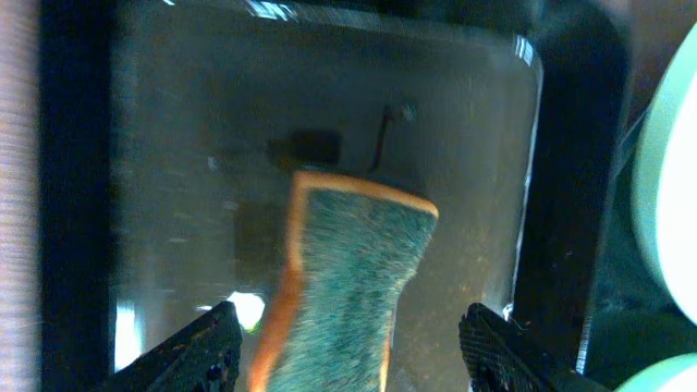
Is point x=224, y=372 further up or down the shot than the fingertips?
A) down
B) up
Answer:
A
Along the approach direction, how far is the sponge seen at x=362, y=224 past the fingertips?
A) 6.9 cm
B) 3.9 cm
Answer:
B
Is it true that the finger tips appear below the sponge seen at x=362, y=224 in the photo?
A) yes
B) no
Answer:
A
